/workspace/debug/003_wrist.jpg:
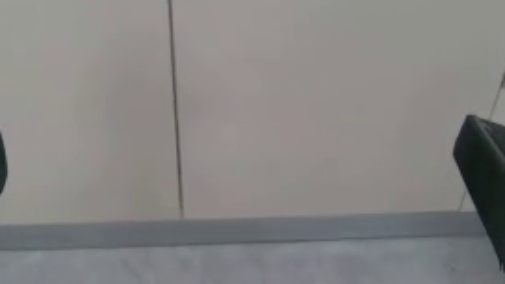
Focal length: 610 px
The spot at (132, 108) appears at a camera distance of 77.9 centimetres.
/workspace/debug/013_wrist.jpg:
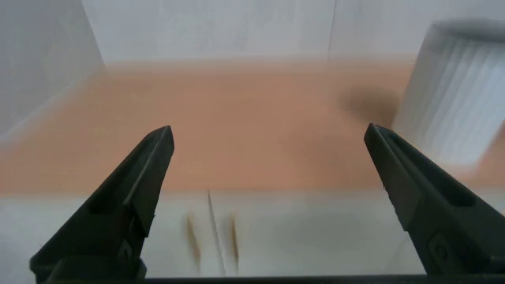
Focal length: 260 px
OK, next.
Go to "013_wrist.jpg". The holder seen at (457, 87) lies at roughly 37.4 centimetres from the camera.
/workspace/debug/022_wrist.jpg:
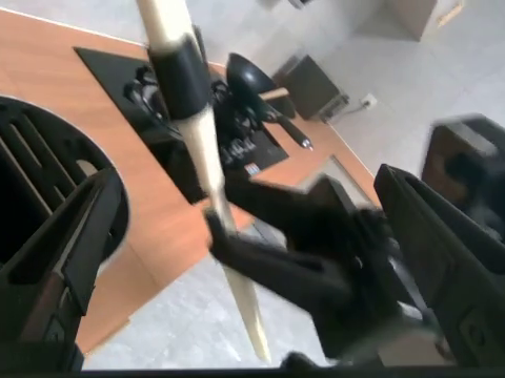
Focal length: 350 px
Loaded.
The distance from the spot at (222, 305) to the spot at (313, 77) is 128.8 centimetres.
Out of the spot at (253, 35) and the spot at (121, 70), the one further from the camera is the spot at (253, 35).
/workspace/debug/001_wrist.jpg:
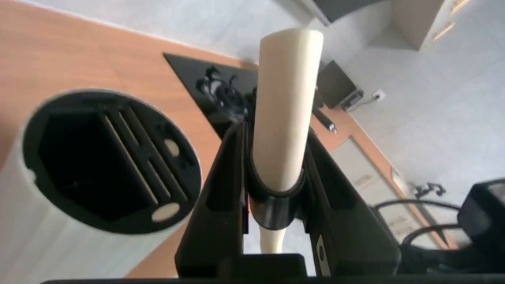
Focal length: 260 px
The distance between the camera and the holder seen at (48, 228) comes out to 17.6 centimetres.
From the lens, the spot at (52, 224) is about 17.2 centimetres away.
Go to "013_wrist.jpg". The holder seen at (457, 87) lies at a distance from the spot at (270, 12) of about 60.6 centimetres.
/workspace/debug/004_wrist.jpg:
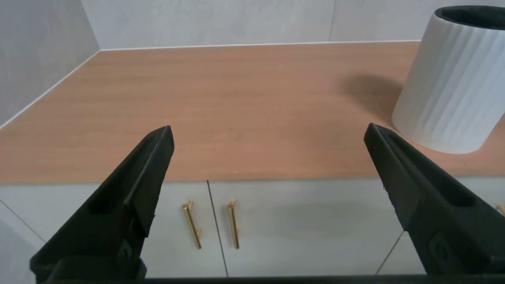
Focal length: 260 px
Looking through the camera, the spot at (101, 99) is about 61.7 centimetres away.
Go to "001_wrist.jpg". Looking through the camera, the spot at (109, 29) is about 64.7 centimetres away.
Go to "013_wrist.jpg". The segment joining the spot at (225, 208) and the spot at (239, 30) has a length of 62.7 centimetres.
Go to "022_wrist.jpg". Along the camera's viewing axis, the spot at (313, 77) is 179.9 centimetres out.
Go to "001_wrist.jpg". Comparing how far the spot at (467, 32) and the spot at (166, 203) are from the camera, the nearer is the spot at (166, 203).
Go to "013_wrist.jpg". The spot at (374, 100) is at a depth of 64.5 centimetres.
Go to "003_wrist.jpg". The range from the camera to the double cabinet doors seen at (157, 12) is 69.9 centimetres.
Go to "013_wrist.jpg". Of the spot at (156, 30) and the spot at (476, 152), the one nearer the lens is the spot at (476, 152).
